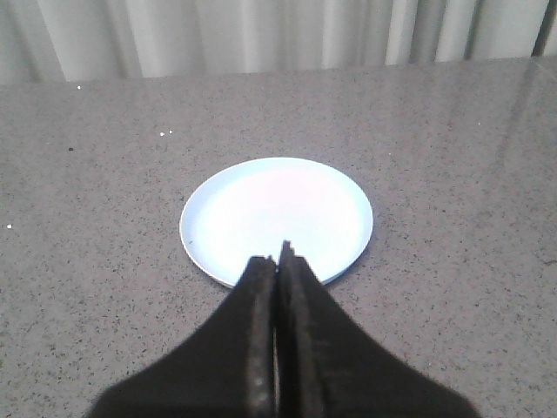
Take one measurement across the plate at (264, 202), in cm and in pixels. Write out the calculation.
True size ≈ 18.4 cm
Opposite edges: (179, 224), (371, 218)
Size in the image = √((371 − 179)² + (224 − 218)²) = 192 px
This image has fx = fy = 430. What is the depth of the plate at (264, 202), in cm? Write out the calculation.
Distance = focal length × true size ÷ size in the image = 430 × 18.4 ÷ 192 = 41.2 cm
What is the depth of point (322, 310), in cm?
8.9
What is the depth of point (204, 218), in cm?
43.6
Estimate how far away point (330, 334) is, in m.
0.079
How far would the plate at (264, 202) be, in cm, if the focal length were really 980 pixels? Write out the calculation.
Distance = focal length × true size ÷ size in the image = 980 × 18.4 ÷ 192 = 93.9 cm
